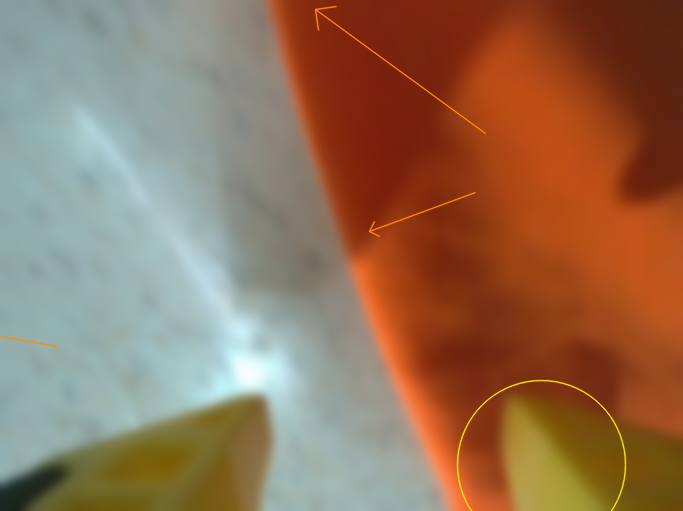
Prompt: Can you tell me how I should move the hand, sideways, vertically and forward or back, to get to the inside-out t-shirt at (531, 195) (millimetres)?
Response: 33 mm to the right, 37 mm up and 30 mm forward in the gripper frame.

